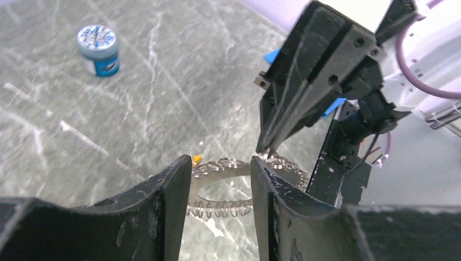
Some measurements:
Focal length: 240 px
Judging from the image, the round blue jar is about 0.090 m long.
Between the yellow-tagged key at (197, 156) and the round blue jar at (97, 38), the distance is 0.270 m.
